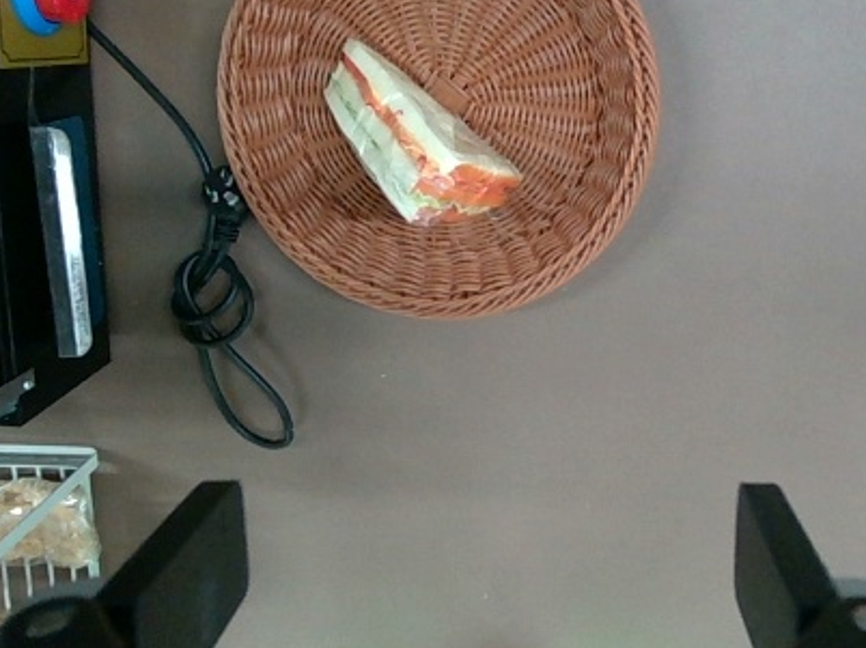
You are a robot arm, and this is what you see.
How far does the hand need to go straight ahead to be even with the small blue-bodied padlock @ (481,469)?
I don't see a small blue-bodied padlock.

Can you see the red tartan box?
No

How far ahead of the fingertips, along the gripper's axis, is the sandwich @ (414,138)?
14.1 inches in the pointing direction.

